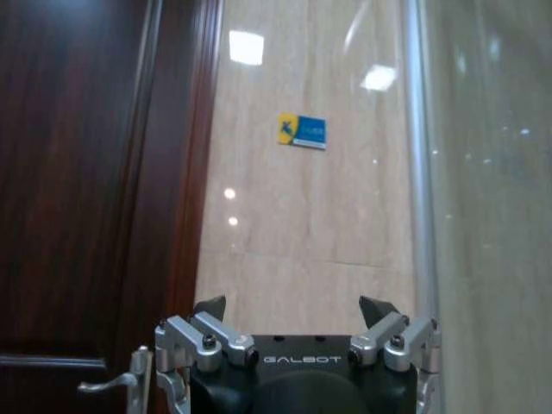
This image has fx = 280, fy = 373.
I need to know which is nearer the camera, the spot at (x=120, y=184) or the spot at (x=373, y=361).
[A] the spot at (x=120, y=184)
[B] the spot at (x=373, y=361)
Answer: [B] the spot at (x=373, y=361)
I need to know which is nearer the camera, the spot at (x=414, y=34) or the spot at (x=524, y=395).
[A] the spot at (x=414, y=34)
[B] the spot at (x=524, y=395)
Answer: [B] the spot at (x=524, y=395)
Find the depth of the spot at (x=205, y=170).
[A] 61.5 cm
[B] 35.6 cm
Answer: [A] 61.5 cm
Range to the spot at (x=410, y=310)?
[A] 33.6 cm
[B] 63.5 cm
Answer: [B] 63.5 cm
